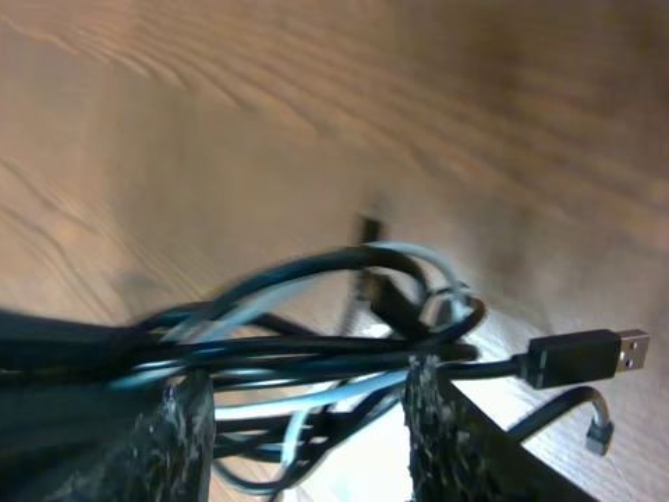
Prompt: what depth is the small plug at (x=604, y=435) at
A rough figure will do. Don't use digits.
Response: Twenty-four centimetres

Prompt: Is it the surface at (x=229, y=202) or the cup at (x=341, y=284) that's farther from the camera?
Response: Not in frame

